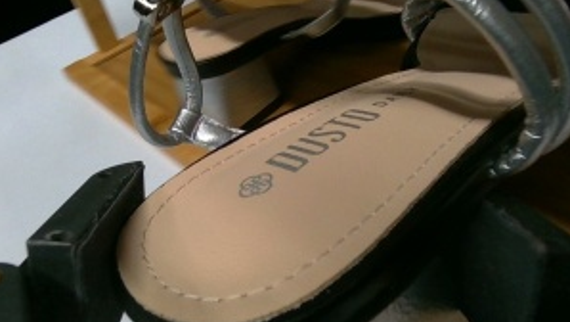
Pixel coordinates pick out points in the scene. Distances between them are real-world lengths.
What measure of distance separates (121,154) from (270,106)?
97mm

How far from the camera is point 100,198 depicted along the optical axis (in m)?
0.076

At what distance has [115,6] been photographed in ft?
1.438

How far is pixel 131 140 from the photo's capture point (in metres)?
0.260

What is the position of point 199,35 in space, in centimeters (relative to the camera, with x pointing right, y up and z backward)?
(-4.9, 7.2, -23.5)

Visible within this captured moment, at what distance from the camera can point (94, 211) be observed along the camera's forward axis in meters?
0.071

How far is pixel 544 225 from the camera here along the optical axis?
0.236ft

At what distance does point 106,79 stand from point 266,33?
5.82 inches

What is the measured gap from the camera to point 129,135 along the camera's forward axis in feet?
0.868

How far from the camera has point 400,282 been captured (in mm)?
68

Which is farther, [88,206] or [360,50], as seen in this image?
[360,50]

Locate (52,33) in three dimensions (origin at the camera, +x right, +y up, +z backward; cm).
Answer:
(-24.9, 13.6, -42.0)

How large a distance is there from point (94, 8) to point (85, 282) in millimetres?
314

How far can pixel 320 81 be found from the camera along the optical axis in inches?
10.55

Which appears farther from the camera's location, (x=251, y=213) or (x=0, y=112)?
(x=0, y=112)

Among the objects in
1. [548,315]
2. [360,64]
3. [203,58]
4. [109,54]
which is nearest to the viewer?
[548,315]

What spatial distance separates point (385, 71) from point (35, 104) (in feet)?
0.883

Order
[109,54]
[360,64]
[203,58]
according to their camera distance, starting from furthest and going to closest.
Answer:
[109,54] → [360,64] → [203,58]

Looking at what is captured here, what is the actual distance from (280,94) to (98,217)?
19.9 cm

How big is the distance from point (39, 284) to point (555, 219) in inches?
7.25

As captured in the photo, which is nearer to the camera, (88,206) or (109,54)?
(88,206)

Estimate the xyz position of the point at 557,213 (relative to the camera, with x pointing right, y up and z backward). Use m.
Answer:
(0.108, -0.021, -0.177)

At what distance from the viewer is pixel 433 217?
0.074 meters
